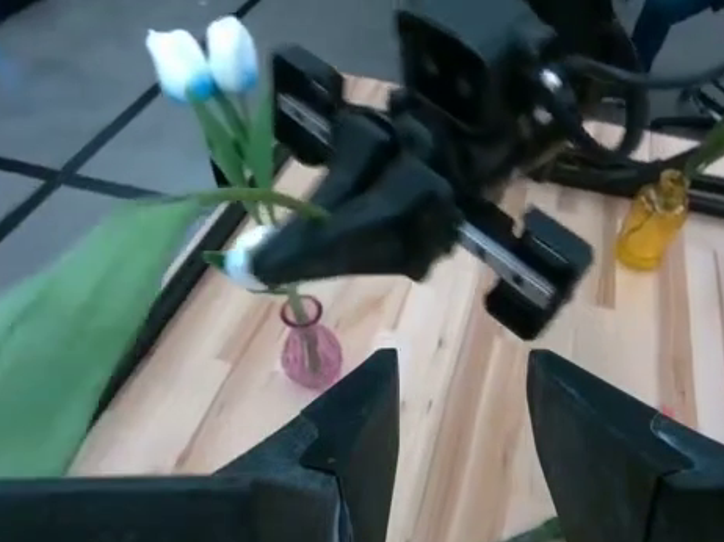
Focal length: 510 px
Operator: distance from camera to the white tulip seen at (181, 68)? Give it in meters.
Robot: 0.319 meters.
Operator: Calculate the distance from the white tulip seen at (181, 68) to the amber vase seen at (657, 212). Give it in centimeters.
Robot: 51.1 centimeters.
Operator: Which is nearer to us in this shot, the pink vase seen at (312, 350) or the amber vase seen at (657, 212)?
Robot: The pink vase.
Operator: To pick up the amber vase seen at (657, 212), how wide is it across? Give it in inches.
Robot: 2.5 inches.
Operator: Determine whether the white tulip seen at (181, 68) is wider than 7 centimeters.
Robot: No.
